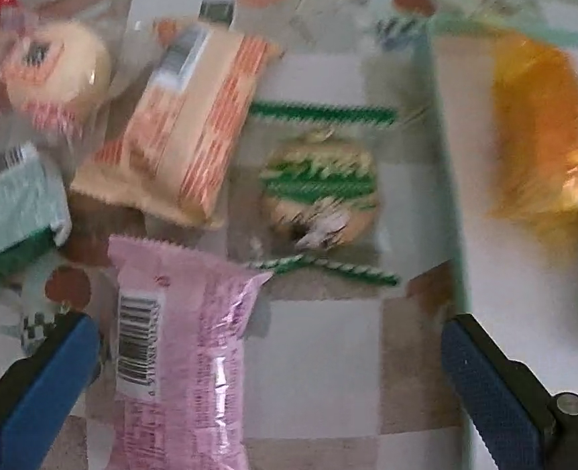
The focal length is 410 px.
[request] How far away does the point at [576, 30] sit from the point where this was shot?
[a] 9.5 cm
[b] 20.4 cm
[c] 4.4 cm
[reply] [b] 20.4 cm
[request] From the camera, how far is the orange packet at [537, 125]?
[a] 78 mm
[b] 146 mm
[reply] [b] 146 mm
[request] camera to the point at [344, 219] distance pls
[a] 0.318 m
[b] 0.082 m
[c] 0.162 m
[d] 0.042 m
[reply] [c] 0.162 m
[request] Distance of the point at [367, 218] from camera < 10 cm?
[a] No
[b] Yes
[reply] [a] No
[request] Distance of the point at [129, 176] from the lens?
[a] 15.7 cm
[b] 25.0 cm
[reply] [a] 15.7 cm
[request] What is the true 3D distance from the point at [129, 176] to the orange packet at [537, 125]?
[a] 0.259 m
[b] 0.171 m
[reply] [b] 0.171 m
